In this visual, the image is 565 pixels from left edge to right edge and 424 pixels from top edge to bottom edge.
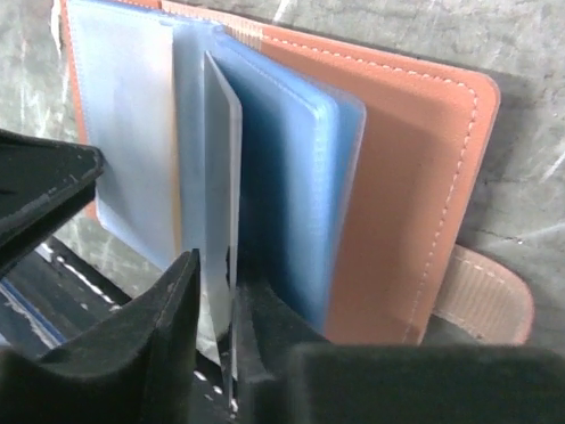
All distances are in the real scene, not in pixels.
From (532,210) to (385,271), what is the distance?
1.52 inches

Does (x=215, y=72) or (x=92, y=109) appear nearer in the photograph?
(x=215, y=72)

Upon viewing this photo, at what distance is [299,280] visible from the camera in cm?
11.2

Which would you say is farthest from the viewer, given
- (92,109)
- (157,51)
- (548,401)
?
(92,109)

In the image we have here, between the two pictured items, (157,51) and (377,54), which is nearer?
(377,54)

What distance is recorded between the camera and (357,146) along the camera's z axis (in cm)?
9.7

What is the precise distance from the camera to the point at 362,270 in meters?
0.140

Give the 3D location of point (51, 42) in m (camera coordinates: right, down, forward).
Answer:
(-0.101, -0.074, 0.206)

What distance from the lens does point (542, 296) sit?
11.8cm

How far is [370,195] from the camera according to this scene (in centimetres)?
13.0

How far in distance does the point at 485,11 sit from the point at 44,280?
271 millimetres

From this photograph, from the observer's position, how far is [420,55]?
11.7cm

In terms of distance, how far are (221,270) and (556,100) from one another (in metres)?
0.089

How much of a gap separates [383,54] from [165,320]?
0.078 metres

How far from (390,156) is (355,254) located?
0.030m

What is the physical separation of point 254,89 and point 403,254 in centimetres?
5.7

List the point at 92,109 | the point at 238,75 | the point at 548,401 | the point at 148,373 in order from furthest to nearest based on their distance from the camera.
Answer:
the point at 92,109, the point at 238,75, the point at 148,373, the point at 548,401

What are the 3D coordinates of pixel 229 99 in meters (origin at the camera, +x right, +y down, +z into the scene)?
(-0.013, -0.026, 0.115)

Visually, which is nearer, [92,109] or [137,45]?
[137,45]

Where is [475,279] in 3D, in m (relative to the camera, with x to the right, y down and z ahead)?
(0.046, 0.016, 0.125)

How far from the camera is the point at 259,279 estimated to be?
0.117 meters

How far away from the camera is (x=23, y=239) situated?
0.175m

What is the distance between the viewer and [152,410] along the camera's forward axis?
0.075 meters
